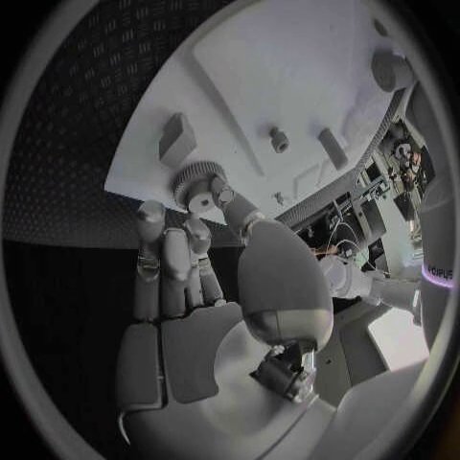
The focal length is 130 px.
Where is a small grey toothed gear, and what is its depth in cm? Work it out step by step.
Pixel: (198, 172)
Endpoints: (175, 196), (218, 164)
Apparent size = √((218 - 175)² + (196 - 164)²) = 54 px
True size ≈ 4.9 cm
Depth = focal length × true size / apparent size = 130 × 4.9 / 54 = 11.8 cm
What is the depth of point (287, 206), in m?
0.334
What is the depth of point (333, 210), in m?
1.117
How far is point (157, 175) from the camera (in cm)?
10.5
